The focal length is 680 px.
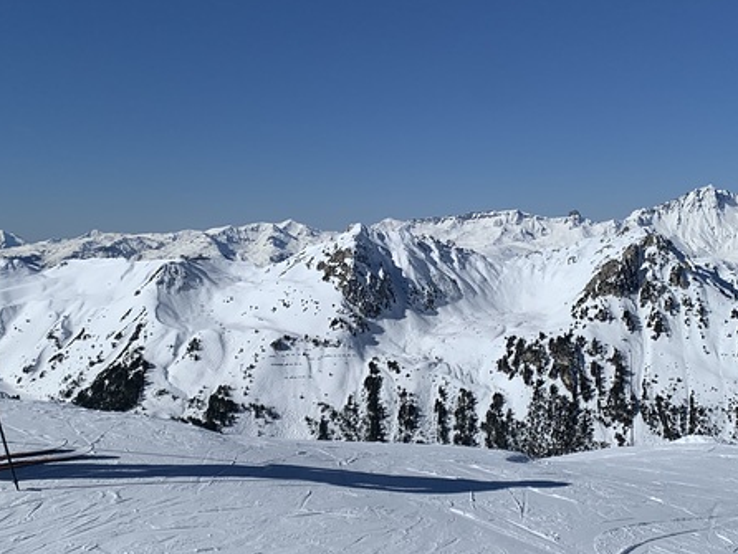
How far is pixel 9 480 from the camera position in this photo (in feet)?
29.7

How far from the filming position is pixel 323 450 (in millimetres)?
14253

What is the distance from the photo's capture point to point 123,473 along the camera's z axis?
9.92 m

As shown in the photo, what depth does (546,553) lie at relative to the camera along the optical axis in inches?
309

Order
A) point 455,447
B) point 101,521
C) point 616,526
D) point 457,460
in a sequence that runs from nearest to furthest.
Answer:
point 101,521, point 616,526, point 457,460, point 455,447

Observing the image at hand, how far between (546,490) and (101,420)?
8856mm

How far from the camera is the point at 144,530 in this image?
755 centimetres

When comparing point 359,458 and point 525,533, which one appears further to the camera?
point 359,458

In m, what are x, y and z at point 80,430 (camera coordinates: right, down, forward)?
(-5.35, 2.92, 12.81)

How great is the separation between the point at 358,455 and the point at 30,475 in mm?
6428

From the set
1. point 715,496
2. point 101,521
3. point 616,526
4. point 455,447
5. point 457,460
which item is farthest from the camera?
point 455,447

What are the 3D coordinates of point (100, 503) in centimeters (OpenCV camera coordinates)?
(-330, 283, 844)

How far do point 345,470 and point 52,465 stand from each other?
475cm

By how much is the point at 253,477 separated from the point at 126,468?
1.89 meters

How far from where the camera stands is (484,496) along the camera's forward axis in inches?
411

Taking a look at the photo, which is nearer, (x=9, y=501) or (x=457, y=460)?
(x=9, y=501)

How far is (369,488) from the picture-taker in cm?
1043

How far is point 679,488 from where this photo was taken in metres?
12.7

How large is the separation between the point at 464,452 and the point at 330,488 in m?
6.56

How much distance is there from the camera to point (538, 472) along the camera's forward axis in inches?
537

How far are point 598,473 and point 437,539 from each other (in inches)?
295

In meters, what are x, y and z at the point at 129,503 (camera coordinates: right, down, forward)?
(-2.95, 2.85, 8.48)

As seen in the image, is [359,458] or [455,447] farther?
[455,447]
